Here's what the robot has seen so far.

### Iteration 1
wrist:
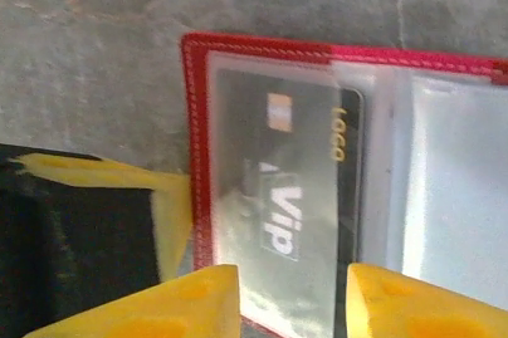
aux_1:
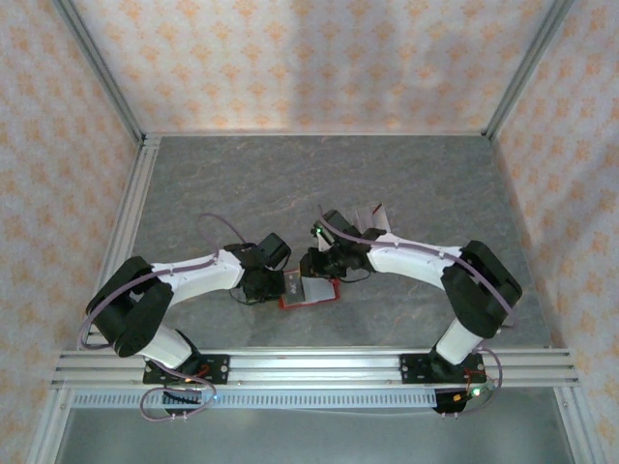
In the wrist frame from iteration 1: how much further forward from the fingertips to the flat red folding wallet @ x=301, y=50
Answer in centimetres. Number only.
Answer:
6.6

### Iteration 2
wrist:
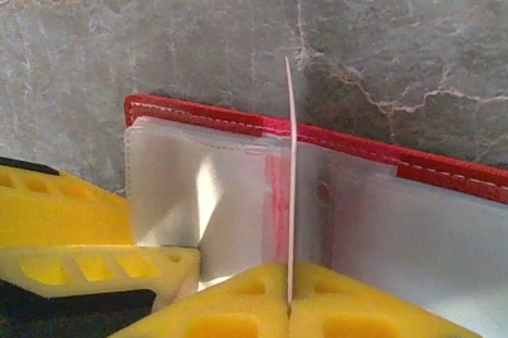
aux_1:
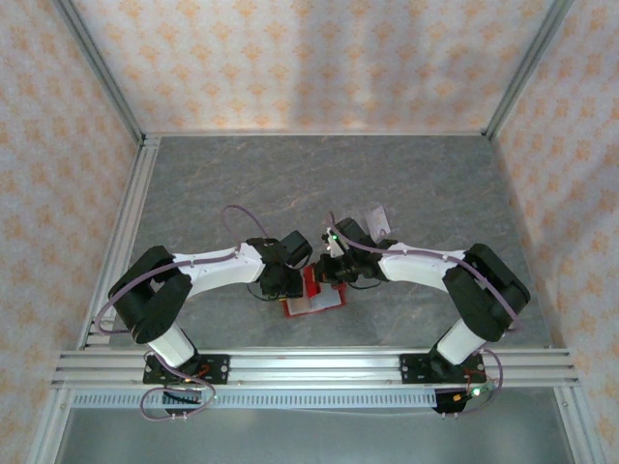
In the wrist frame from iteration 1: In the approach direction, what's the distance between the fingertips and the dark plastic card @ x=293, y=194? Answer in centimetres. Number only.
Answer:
5.4
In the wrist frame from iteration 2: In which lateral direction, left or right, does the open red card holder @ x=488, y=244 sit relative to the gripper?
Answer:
right
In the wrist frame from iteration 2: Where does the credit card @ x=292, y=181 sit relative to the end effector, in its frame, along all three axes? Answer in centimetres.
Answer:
left by 0.0, then up by 0.3, then forward by 3.0
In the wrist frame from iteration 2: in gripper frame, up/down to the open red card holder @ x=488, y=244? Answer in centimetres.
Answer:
up by 0.5
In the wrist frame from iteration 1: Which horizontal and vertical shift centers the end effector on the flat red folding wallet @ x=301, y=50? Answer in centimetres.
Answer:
right by 0.2, then up by 2.3
